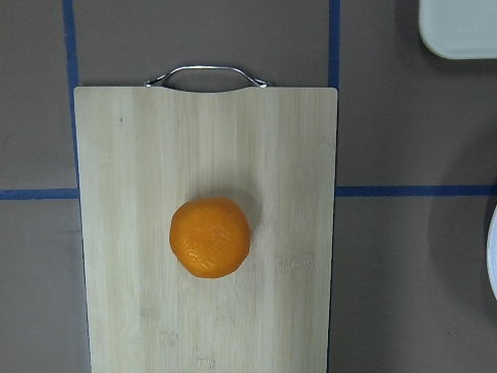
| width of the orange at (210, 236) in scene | 69 mm |
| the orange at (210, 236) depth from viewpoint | 386 mm |
